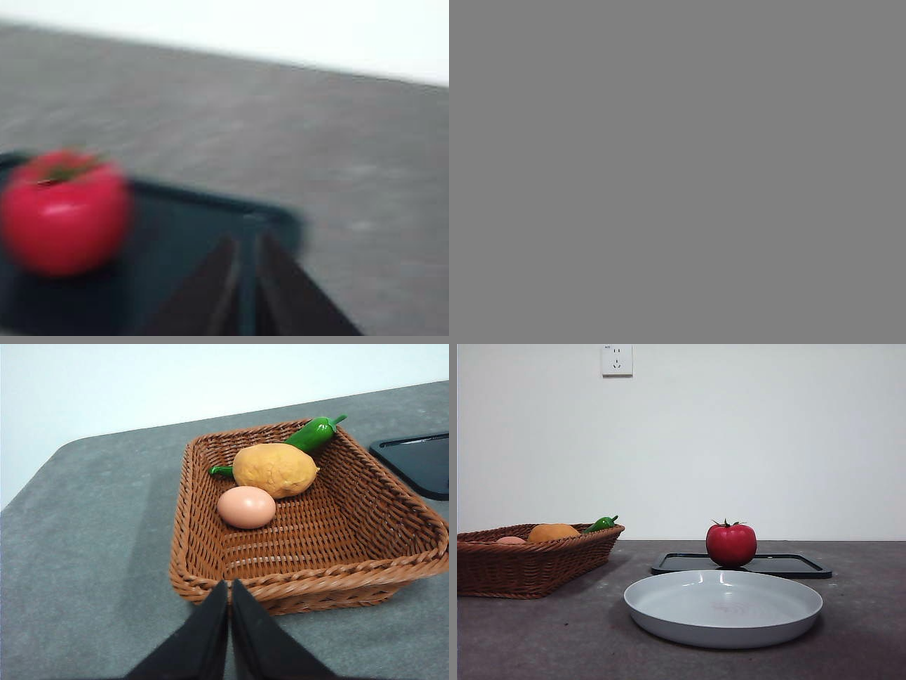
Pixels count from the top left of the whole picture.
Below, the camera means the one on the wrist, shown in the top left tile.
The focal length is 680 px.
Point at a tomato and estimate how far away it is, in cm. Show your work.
Location: (63, 211)
Edges: (63, 150), (63, 276)
Size in pixels = 276 - 150 = 126 px
True size: about 8.3 cm
Depth = focal length * true size / size in pixels = 680 * 8.3 / 126 = 44.8 cm
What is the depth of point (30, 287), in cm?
43.0
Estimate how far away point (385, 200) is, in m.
0.534
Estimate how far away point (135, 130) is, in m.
0.621
